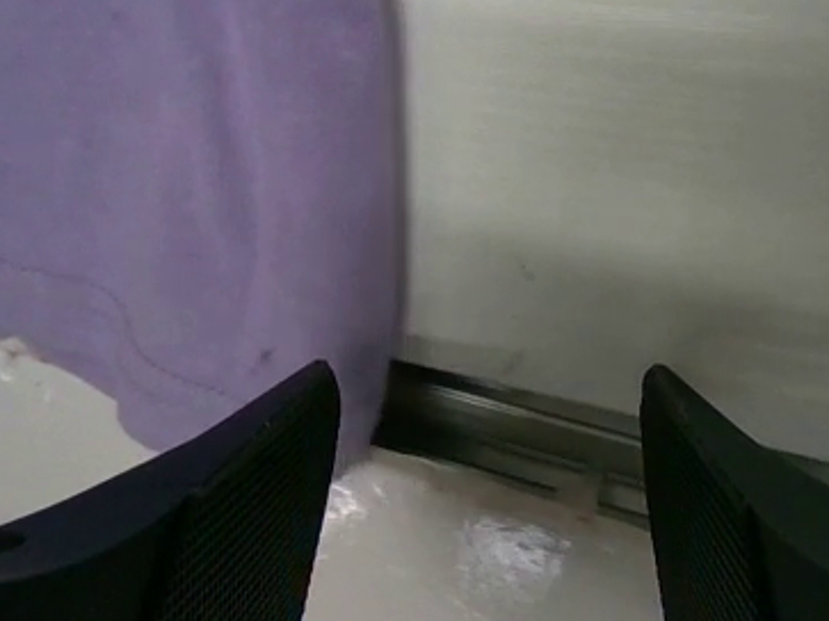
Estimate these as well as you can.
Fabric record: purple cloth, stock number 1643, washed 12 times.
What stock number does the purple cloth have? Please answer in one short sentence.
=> The purple cloth's stock number is 1643.
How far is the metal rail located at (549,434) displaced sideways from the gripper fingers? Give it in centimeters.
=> 1.1 right
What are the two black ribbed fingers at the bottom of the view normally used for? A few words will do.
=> Gripping and picking up objects
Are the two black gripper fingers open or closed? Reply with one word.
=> Open
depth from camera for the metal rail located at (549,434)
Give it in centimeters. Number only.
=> 16.4
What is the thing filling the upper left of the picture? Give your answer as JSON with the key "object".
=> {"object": "purple cloth"}
